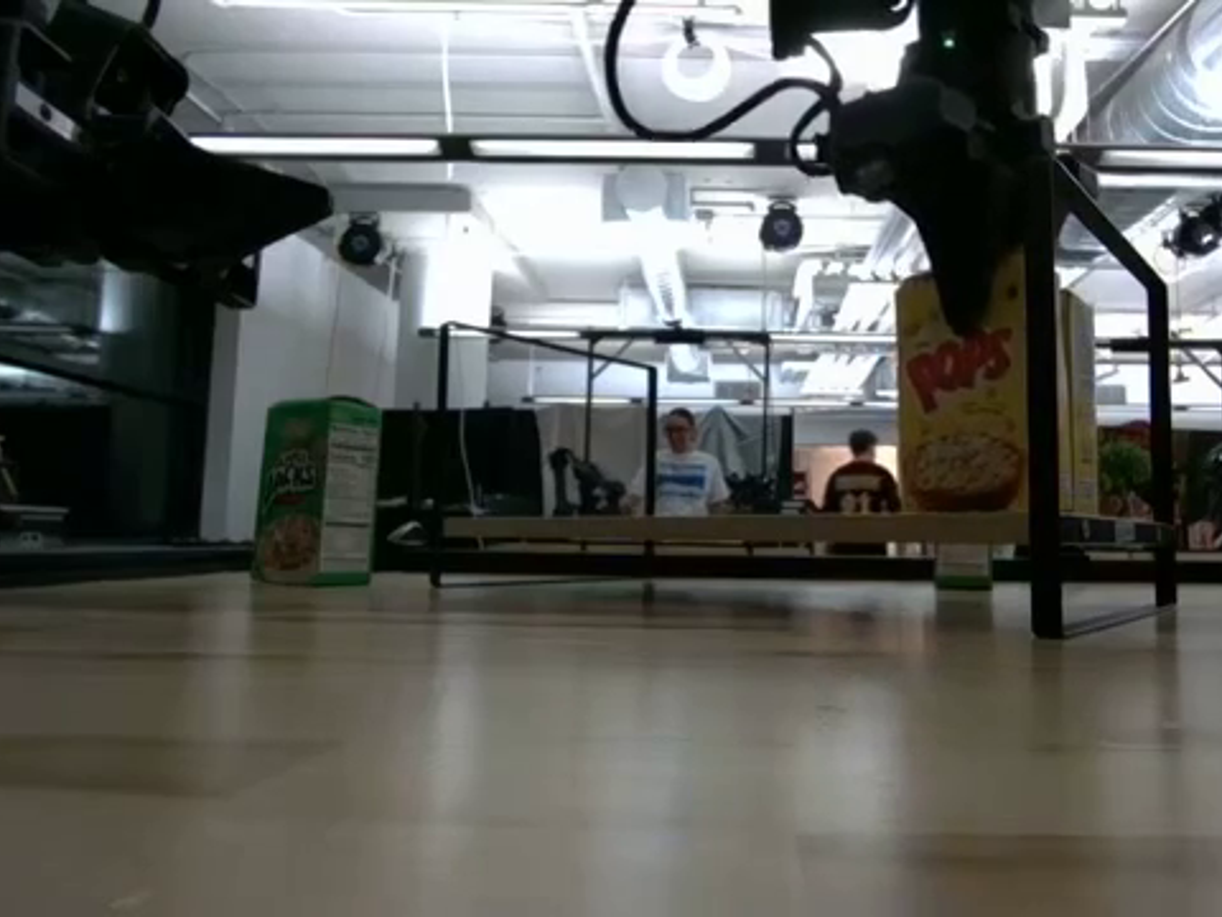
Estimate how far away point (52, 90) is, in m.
0.36
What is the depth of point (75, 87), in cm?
36.9
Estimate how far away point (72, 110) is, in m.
0.36
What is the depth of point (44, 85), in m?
0.34
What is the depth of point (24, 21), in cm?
30.3
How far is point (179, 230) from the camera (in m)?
0.37
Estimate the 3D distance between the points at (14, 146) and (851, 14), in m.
0.35
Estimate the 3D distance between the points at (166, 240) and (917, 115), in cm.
33.4
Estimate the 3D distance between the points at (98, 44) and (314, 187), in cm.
10.7
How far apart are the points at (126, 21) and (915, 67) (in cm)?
36.9
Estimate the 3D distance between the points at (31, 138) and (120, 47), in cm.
8.0
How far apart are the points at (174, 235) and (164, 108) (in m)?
0.10
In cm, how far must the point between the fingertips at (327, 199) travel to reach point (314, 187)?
0.8
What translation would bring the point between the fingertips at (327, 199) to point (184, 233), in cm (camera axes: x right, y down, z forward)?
-5.3, 2.2, -2.2
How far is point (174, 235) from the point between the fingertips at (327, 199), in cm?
6.6
